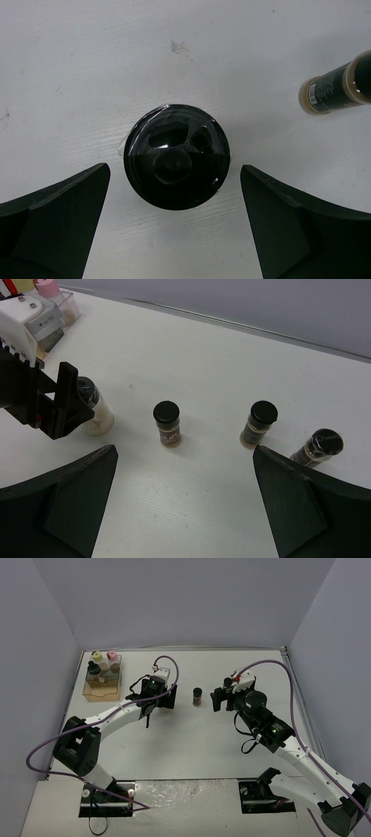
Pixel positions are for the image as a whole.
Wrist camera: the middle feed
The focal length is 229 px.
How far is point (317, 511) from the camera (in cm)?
7.5
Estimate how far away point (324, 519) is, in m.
0.071
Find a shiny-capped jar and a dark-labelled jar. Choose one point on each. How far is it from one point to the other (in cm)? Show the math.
Shiny-capped jar: at (318, 447), depth ≈ 31.8 cm
Dark-labelled jar: at (258, 423), depth ≈ 34.7 cm
Offset in the image plane ≈ 8.1 cm
Depth offset = 34.7 - 31.8 = 2.9 cm
Total distance = √(offset in the image plane² + depth offset²) = √(8.1² + 2.9²) = 8.6 cm
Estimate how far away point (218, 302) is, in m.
0.590
